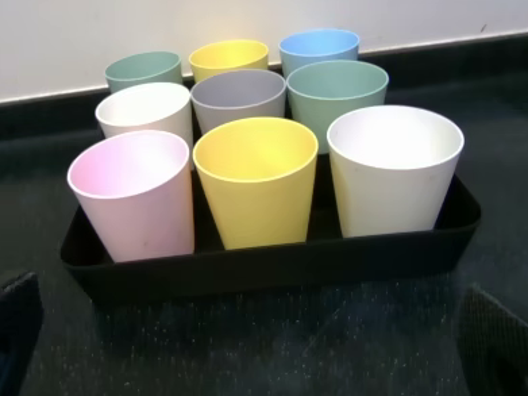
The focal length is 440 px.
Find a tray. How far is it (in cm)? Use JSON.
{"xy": [262, 268], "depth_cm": 26.8}
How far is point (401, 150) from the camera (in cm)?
28.6
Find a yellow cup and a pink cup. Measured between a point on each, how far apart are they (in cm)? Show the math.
Yellow cup: at (255, 181), depth ≈ 23.6 cm
Pink cup: at (134, 195), depth ≈ 24.1 cm
Difference in the image plane ≈ 6.7 cm
Depth difference = 24.1 - 23.6 = 0.5 cm
Distance = √(difference in the image plane² + depth difference²) = √(6.7² + 0.5²) = 6.7 cm
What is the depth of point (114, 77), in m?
0.401
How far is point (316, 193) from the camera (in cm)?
33.0
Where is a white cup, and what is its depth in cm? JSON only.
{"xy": [394, 170], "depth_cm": 23.3}
